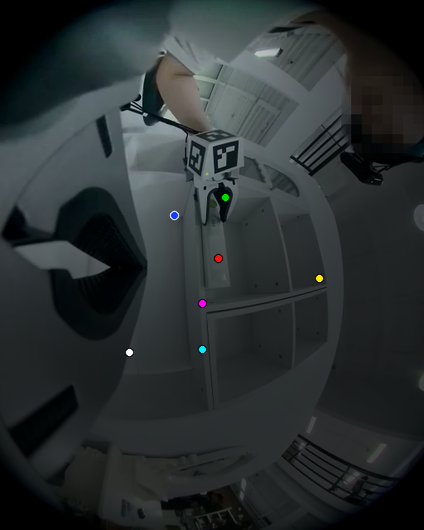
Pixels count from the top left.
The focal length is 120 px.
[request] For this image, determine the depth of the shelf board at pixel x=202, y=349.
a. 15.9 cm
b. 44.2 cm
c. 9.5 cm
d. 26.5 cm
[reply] d. 26.5 cm
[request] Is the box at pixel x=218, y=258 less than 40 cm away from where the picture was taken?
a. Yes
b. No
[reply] a. Yes
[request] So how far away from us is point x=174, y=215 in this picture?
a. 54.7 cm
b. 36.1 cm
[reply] a. 54.7 cm
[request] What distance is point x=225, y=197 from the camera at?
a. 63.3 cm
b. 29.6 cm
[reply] b. 29.6 cm
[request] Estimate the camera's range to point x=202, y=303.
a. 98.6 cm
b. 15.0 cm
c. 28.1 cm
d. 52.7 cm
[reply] c. 28.1 cm
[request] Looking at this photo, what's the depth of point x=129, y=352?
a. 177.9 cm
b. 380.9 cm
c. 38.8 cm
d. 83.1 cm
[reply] c. 38.8 cm
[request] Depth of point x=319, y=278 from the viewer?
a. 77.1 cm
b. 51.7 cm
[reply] b. 51.7 cm
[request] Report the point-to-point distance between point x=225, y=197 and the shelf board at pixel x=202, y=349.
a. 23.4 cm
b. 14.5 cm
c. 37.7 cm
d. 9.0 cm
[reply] c. 37.7 cm
